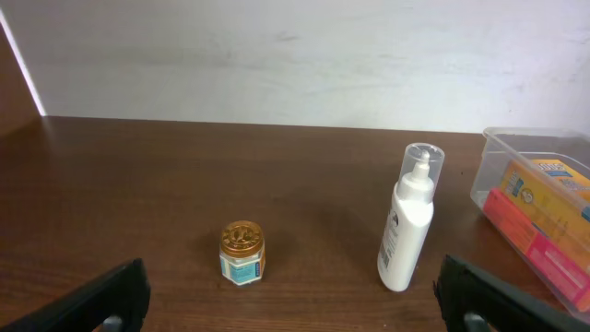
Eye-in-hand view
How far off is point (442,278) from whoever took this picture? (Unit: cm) Approximately 9.4 centimetres.
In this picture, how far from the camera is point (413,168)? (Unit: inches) Point (413,168) sits about 9.3 inches away.
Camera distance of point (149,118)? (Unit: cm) Roughly 64.7 centimetres from the viewpoint.
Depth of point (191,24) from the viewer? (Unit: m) Close to 0.548 metres.
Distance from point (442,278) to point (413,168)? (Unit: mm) Around 153 millimetres.
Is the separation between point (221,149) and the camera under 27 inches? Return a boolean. True
